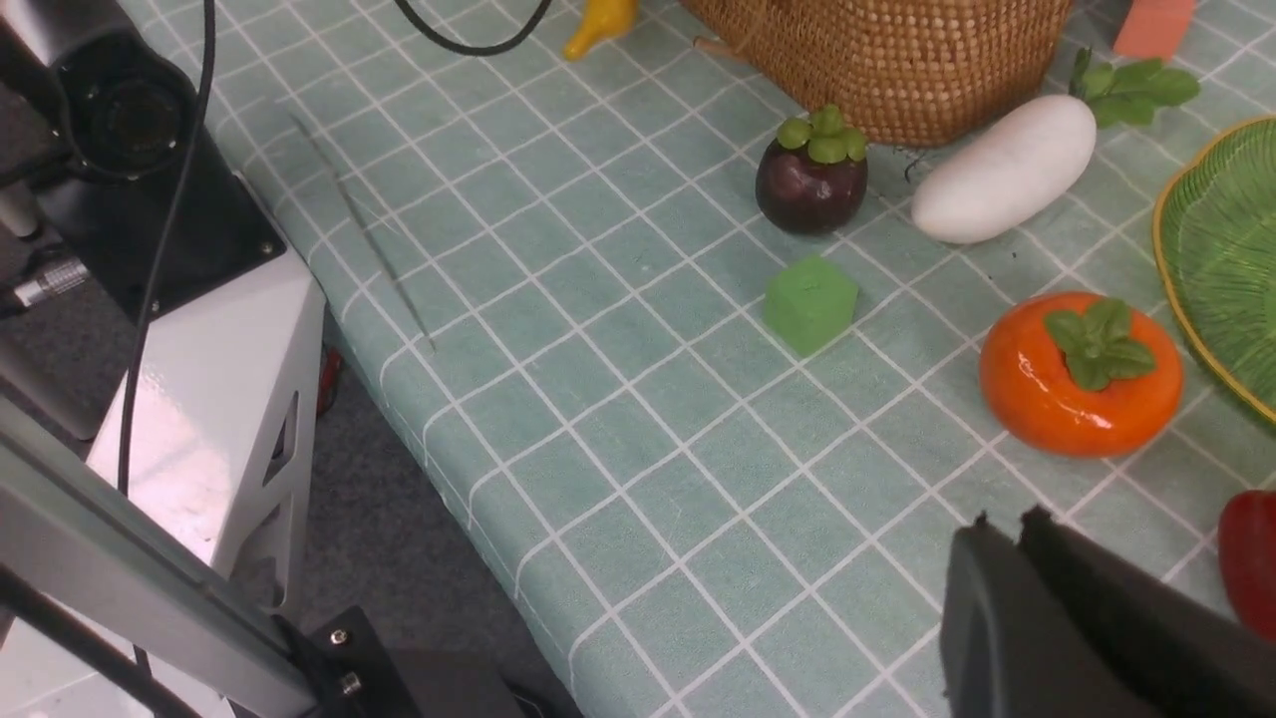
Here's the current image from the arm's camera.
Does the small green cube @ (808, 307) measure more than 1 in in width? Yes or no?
Yes
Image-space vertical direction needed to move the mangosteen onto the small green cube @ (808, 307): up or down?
Down
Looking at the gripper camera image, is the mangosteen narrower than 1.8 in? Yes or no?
No
